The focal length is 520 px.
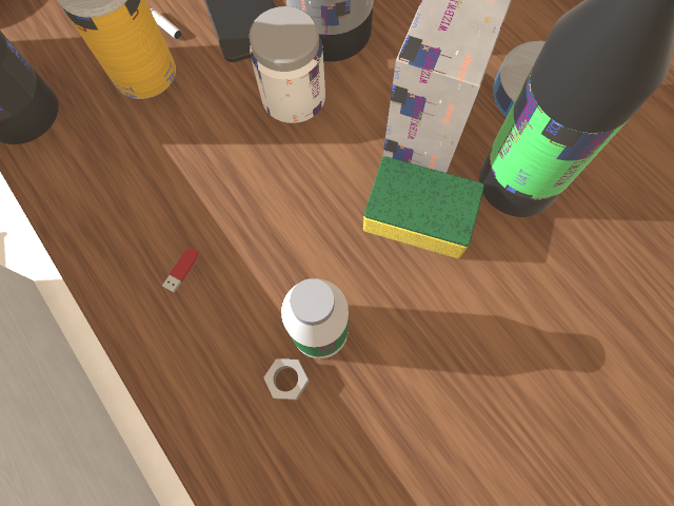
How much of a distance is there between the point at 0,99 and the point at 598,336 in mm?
573

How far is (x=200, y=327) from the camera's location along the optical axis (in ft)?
1.539

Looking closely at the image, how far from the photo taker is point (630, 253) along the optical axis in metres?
0.484

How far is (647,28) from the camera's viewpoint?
0.941 feet

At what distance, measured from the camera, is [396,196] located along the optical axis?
46.2cm

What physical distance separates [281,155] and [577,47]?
0.949 feet

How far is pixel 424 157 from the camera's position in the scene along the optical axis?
1.543 ft

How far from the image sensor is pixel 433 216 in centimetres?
45.5

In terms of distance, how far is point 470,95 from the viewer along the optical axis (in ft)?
1.217

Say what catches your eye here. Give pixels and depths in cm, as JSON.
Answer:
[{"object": "jar", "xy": [288, 63], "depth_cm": 44.5}, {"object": "battery", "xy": [166, 24], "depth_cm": 56.2}, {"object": "nut", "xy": [276, 370], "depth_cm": 43.9}, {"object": "box", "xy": [440, 78], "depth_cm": 36.7}]

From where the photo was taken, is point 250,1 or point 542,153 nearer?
point 542,153

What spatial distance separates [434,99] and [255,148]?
0.672 feet

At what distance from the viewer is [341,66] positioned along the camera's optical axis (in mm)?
554

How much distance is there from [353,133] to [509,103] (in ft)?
0.506

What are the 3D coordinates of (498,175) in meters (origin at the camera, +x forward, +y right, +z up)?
(0.459, 0.142, 0.068)

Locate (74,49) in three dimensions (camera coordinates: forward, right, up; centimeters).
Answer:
(56.7, -28.3, 22.0)

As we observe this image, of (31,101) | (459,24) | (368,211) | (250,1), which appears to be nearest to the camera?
(459,24)

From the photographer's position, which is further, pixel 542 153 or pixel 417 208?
pixel 417 208
